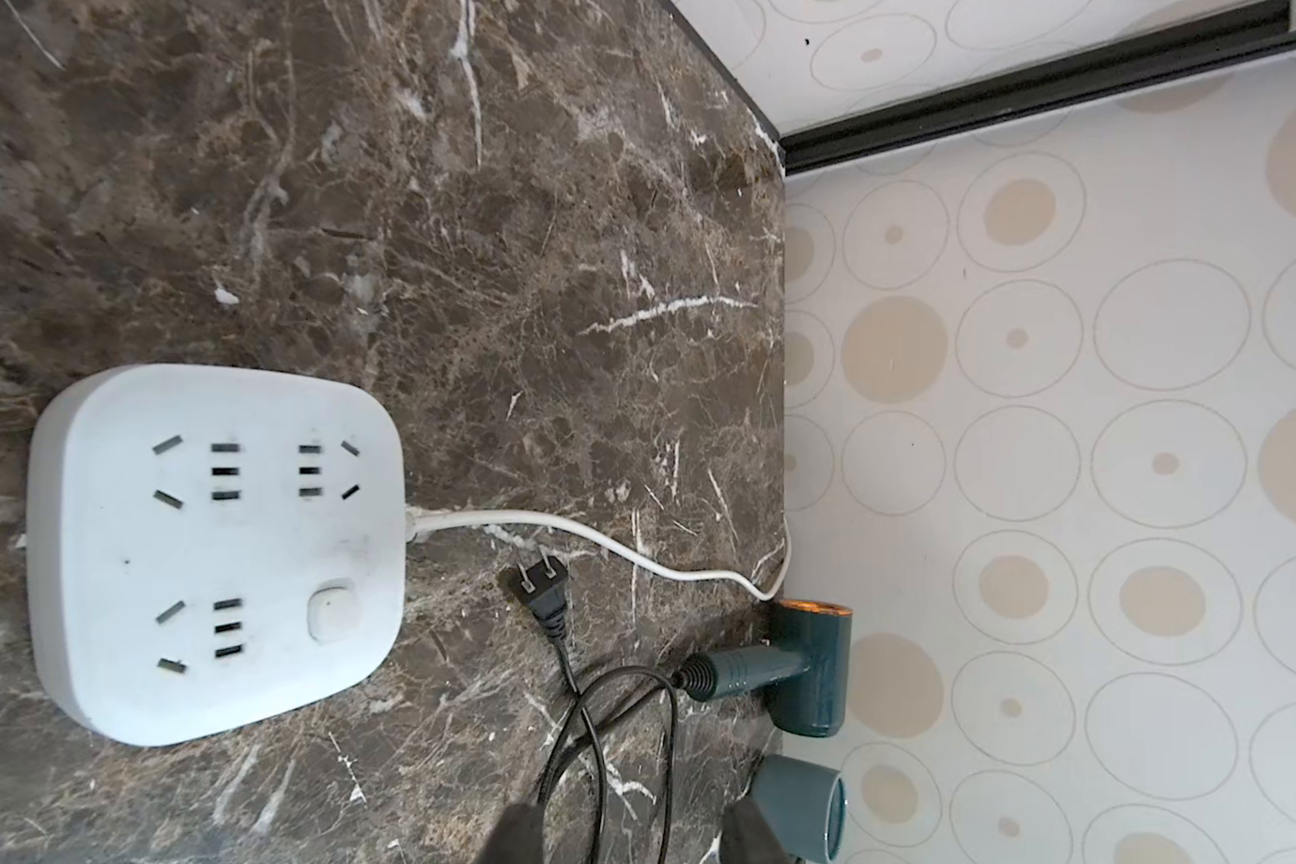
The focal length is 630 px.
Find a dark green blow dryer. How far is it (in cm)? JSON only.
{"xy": [800, 671], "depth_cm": 57.1}
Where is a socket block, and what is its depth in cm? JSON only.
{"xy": [215, 550], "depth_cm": 17.7}
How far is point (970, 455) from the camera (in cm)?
62.8
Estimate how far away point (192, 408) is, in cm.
17.2
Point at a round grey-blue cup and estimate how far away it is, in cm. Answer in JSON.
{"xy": [800, 809], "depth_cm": 56.5}
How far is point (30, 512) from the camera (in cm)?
15.9
